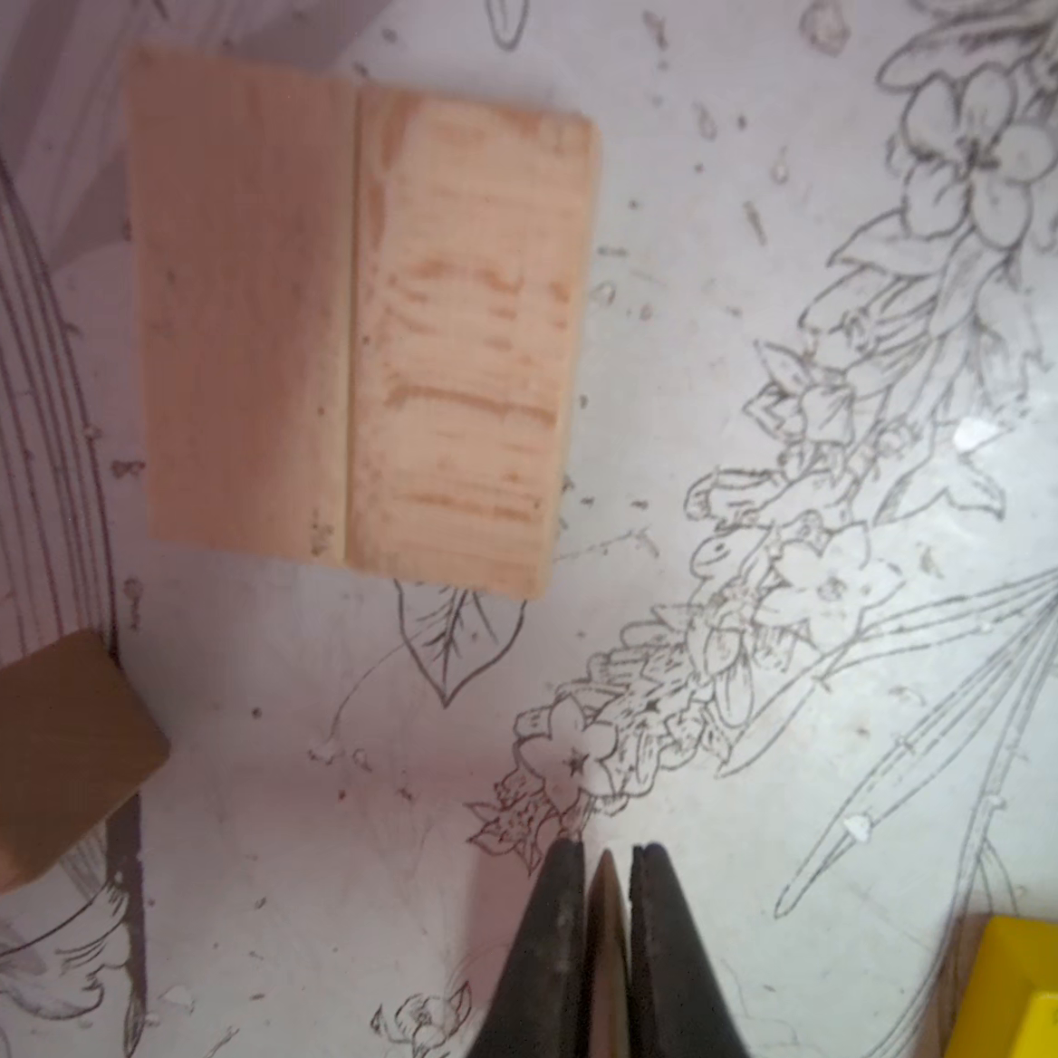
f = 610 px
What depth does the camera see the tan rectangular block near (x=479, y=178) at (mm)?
75

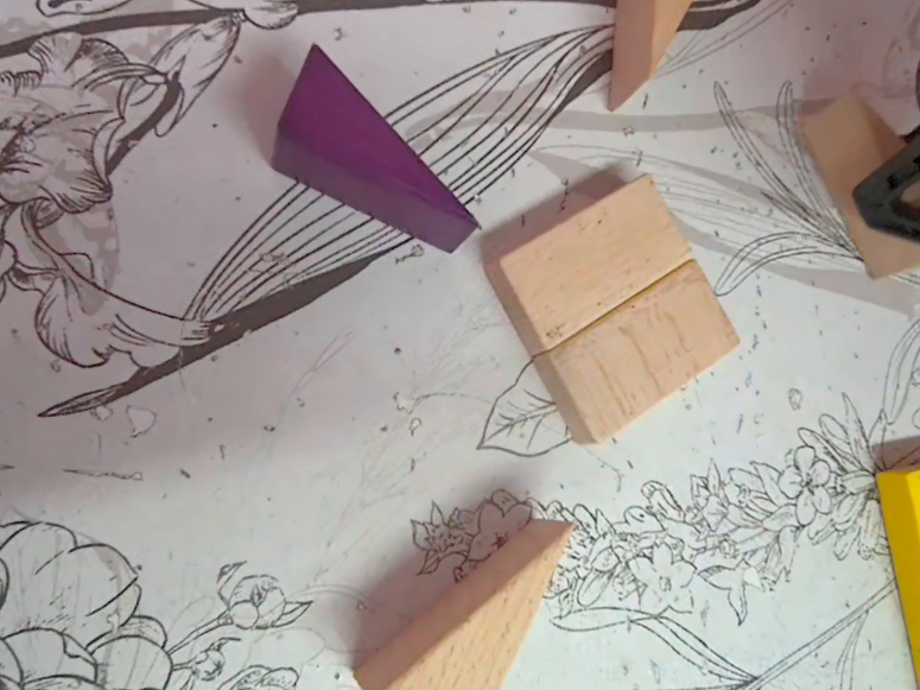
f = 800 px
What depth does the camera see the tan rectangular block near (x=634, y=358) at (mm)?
241

